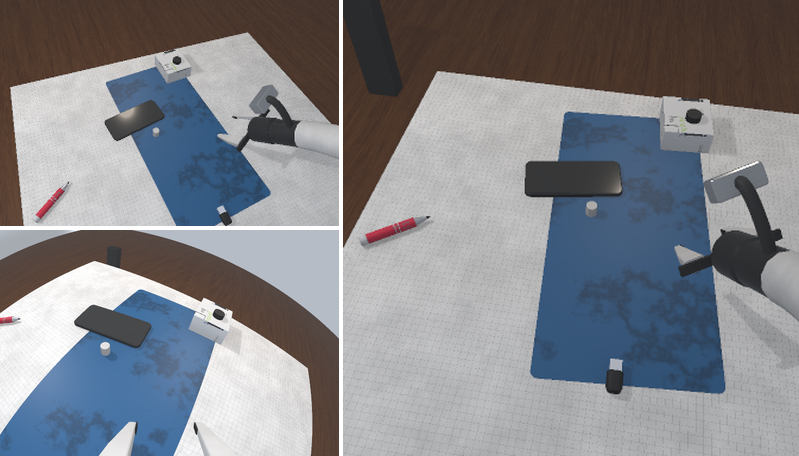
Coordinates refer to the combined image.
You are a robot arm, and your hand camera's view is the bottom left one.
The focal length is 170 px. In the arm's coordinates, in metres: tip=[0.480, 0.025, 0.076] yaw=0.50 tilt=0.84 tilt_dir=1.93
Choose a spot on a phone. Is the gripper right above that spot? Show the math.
Phone: pixel (114, 325)
Going straight down, the gripper lands at: (154, 439)
Error right in the picture ≈ -0.093 m
Error up in the picture ≈ 0.216 m
Picture right, in the arm's axes = (cos(yaw), sin(yaw)) = (cos(0.50), sin(0.50)) = (0.878, 0.479)
Picture up, in the arm's axes = (-sin(yaw), cos(yaw)) = (-0.479, 0.878)
Move = error right × picture right + error up × picture up = -0.093 × (0.878, 0.479) + 0.216 × (-0.479, 0.878) = (-0.185, 0.145) m
Target = tip + move = (0.480, 0.025) + (-0.185, 0.145) = (0.295, 0.170) m
Distance to move = √((-0.185)² + 0.145²) = 0.235 m
Lined up (within 0.02 m)? 0.235 ≥ 0.02, so no
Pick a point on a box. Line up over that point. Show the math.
Box: pixel (209, 323)
Going straight down, the gripper lands at: (154, 439)
Error right in the picture ≈ 0.107 m
Error up in the picture ≈ 0.230 m
Picture right, in the arm's axes = (cos(yaw), sin(yaw)) = (cos(0.50), sin(0.50)) = (0.878, 0.479)
Picture up, in the arm's axes = (-sin(yaw), cos(yaw)) = (-0.479, 0.878)
Move = error right × picture right + error up × picture up = 0.107 × (0.878, 0.479) + 0.230 × (-0.479, 0.878) = (-0.016, 0.253) m
Target = tip + move = (0.480, 0.025) + (-0.016, 0.253) = (0.464, 0.278) m
Distance to move = √((-0.016)² + 0.253²) = 0.254 m
Lined up already (within 0.02 m)? 0.254 ≥ 0.02, so no
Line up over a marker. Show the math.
Marker: pixel (3, 320)
Going straight down, the gripper lands at: (154, 439)
Error right in the picture ≈ -0.389 m
Error up in the picture ≈ 0.202 m
Picture right, in the arm's axes = (cos(yaw), sin(yaw)) = (cos(0.50), sin(0.50)) = (0.878, 0.479)
Picture up, in the arm's axes = (-sin(yaw), cos(yaw)) = (-0.479, 0.878)
Move = error right × picture right + error up × picture up = -0.389 × (0.878, 0.479) + 0.202 × (-0.479, 0.878) = (-0.438, -0.009) m
Target = tip + move = (0.480, 0.025) + (-0.438, -0.009) = (0.042, 0.016) m
Distance to move = √((-0.438)² + (-0.009)²) = 0.438 m
Lined up already (within 0.02 m)? 0.438 ≥ 0.02, so no
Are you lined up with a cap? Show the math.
Cap: pixel (105, 348)
Going straight down, the gripper lands at: (154, 439)
Error right in the picture ≈ -0.094 m
Error up in the picture ≈ 0.143 m
Picture right, in the arm's axes = (cos(yaw), sin(yaw)) = (cos(0.50), sin(0.50)) = (0.878, 0.479)
Picture up, in the arm's axes = (-sin(yaw), cos(yaw)) = (-0.479, 0.878)
Move = error right × picture right + error up × picture up = -0.094 × (0.878, 0.479) + 0.143 × (-0.479, 0.878) = (-0.151, 0.081) m
Target = tip + move = (0.480, 0.025) + (-0.151, 0.081) = (0.329, 0.106) m
Distance to move = √((-0.151)² + 0.081²) = 0.171 m
Lined up (within 0.02 m)? 0.171 ≥ 0.02, so no
